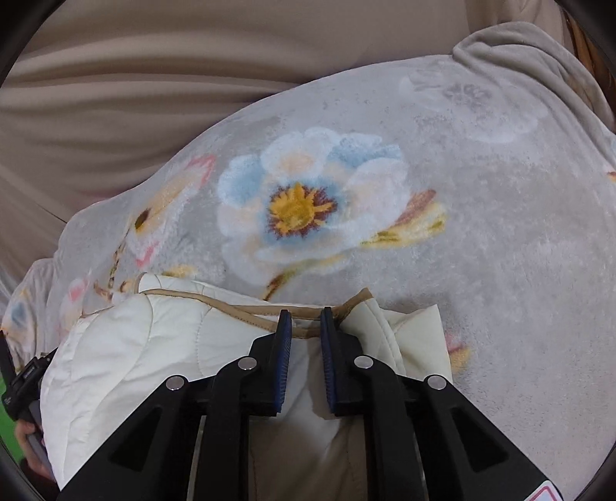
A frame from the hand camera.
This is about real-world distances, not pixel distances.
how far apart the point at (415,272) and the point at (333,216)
About 0.069m
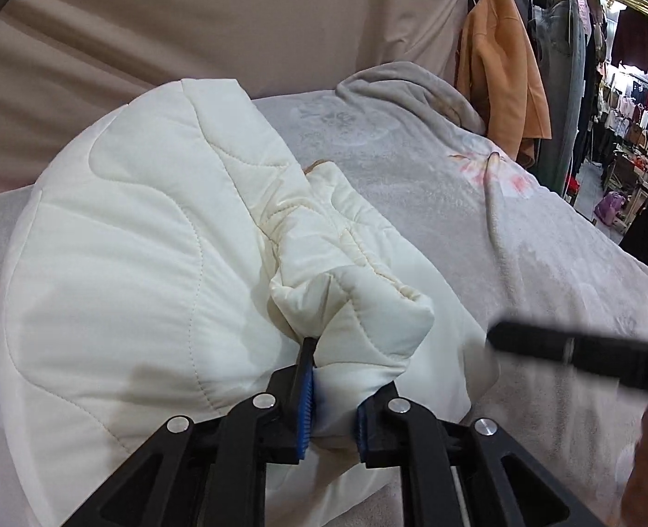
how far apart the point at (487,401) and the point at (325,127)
About 0.446m
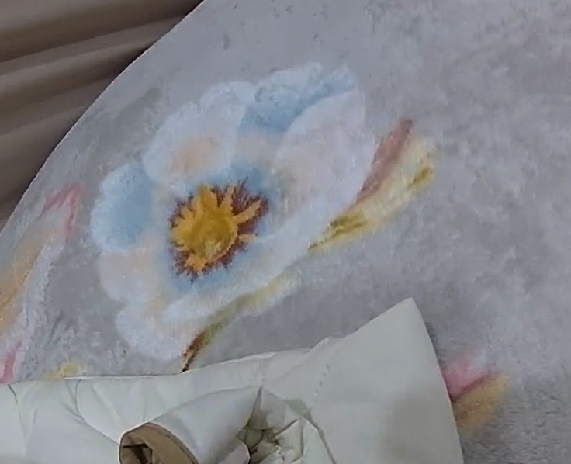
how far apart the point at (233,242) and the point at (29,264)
About 0.177m
